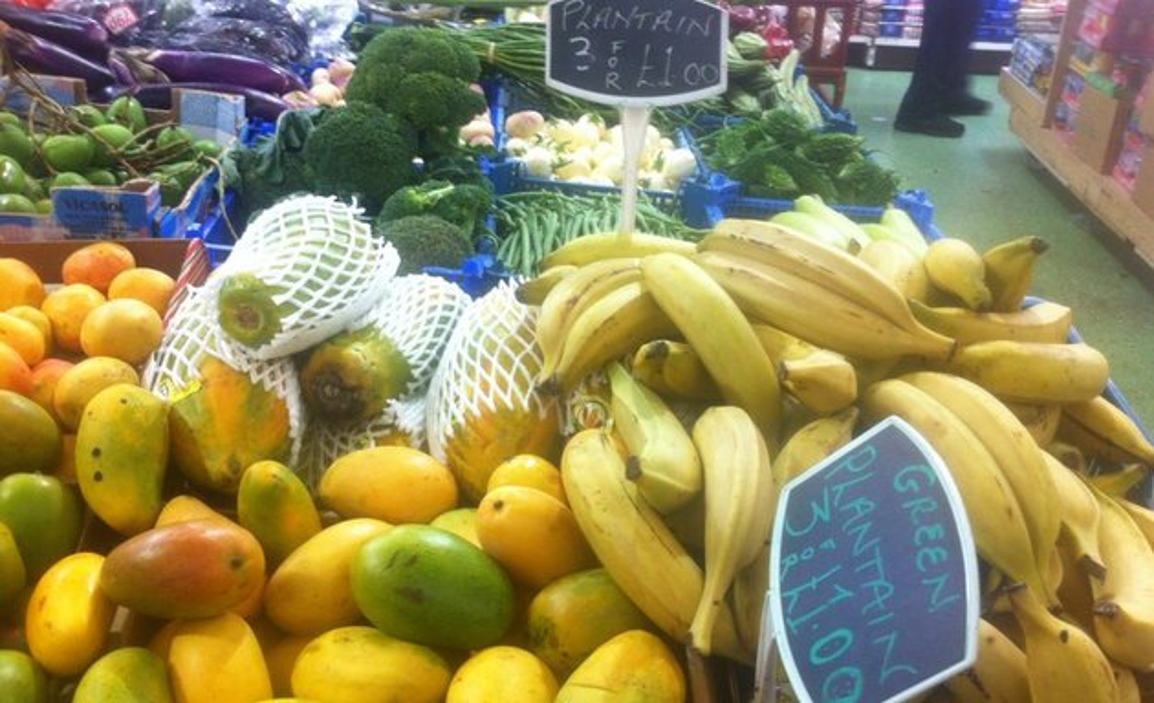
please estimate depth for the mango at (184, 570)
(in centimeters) Somewhere near 107.3 cm.
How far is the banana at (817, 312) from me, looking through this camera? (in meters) Around 1.129 m.
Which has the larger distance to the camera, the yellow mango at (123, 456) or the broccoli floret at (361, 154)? The broccoli floret lies farther out.
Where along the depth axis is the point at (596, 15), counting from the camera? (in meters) Maybe 1.385 m.
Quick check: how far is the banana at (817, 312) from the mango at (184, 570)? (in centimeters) Just about 49.5 cm.
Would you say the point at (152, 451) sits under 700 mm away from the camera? no
